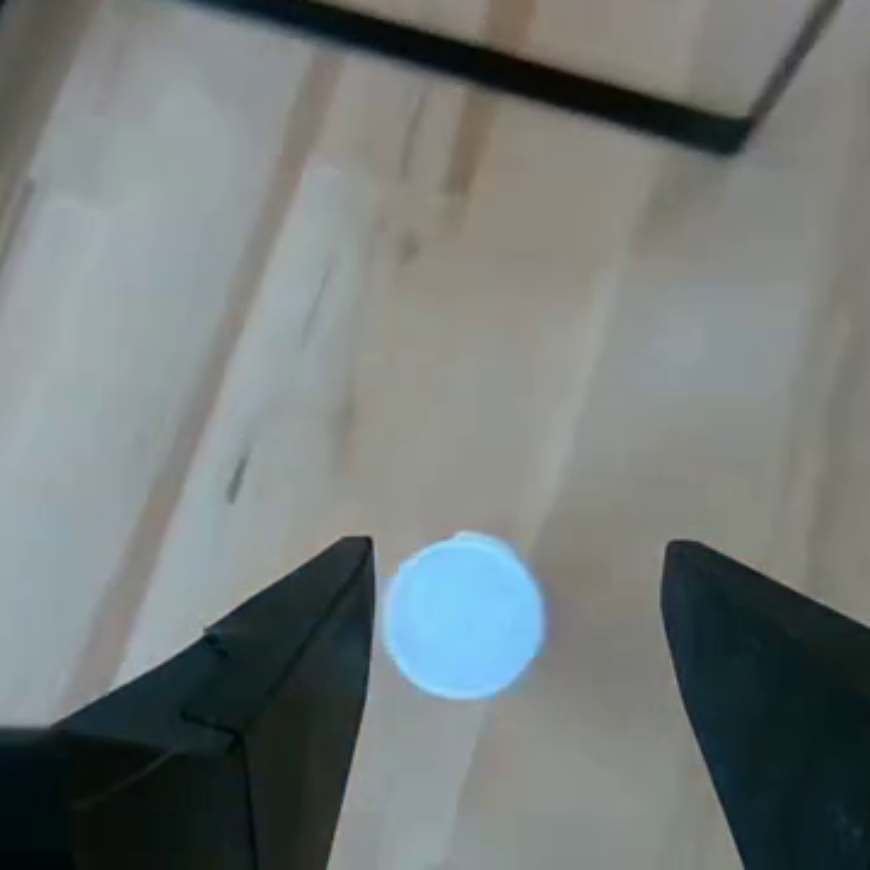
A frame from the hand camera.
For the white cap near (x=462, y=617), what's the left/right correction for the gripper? 1 centimetre left to line up with the white cap near (x=462, y=617).
